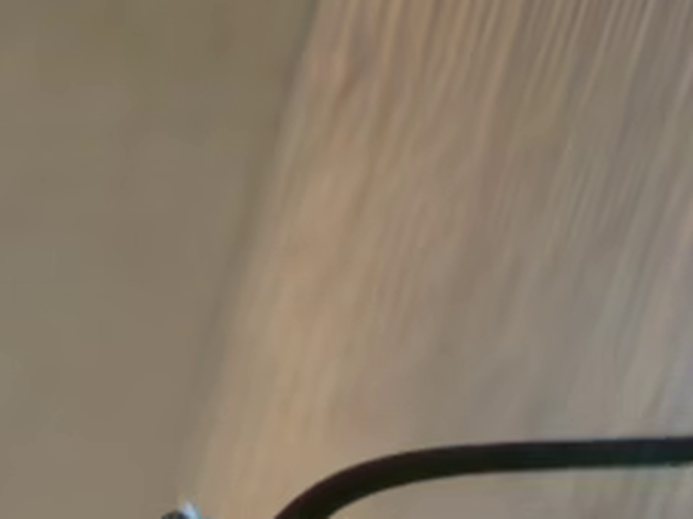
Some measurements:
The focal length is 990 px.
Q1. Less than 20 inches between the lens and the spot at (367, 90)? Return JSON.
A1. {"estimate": true}

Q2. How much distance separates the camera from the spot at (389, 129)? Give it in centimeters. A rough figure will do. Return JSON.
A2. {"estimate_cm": 27}

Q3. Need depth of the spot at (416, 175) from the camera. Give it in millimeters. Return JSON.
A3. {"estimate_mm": 257}

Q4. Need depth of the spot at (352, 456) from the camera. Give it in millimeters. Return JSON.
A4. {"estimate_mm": 260}

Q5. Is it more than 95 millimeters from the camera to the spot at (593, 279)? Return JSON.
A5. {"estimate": true}

